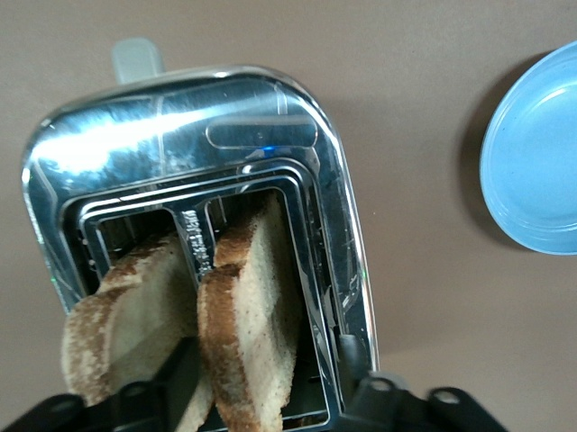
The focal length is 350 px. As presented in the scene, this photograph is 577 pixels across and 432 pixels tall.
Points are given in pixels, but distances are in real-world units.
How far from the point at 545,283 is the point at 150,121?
42.3 centimetres

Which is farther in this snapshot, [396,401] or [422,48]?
[422,48]

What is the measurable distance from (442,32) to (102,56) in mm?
299

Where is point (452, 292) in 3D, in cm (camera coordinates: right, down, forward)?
(17.4, 8.0, 37.7)

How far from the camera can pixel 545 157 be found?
32.9 cm

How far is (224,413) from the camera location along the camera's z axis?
0.147 m

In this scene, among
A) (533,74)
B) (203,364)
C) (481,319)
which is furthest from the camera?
(481,319)

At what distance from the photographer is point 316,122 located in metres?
0.149

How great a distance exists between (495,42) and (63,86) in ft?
1.268

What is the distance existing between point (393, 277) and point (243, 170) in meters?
0.266

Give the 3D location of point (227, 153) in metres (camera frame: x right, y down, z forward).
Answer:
(-0.027, -0.029, 0.150)

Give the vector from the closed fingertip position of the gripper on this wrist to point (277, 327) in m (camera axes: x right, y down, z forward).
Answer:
(0.003, -0.007, 0.013)

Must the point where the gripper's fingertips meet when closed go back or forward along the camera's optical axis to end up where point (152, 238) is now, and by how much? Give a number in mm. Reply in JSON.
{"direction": "forward", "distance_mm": 22}

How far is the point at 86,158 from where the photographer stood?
0.492 feet

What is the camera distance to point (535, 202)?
341 millimetres

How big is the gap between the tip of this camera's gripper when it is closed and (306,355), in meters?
0.043

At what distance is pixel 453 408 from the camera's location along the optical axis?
9.8 centimetres

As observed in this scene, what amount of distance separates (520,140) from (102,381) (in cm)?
36.9

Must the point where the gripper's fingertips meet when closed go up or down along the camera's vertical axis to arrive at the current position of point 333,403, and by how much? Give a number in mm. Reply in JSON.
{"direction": "down", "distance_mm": 40}

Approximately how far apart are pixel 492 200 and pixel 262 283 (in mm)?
267

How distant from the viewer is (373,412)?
0.096 meters

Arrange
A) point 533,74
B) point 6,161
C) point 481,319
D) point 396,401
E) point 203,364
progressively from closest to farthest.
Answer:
point 396,401, point 203,364, point 533,74, point 6,161, point 481,319

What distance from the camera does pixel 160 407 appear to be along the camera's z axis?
11.4 cm

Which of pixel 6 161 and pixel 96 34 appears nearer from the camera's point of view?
pixel 96 34

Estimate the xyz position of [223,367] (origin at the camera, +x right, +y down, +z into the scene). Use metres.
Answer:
(-0.027, 0.059, 0.139)

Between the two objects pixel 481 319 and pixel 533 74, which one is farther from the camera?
pixel 481 319

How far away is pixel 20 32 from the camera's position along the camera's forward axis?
29.6cm
